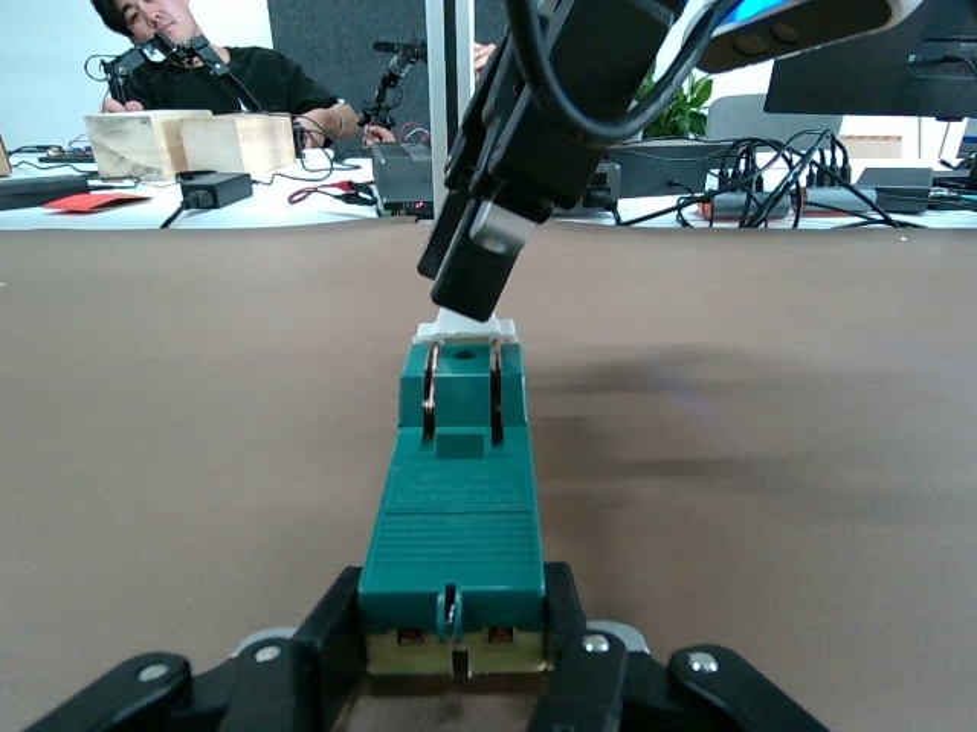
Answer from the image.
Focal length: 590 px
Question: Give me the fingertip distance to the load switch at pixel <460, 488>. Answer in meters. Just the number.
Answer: 0.031

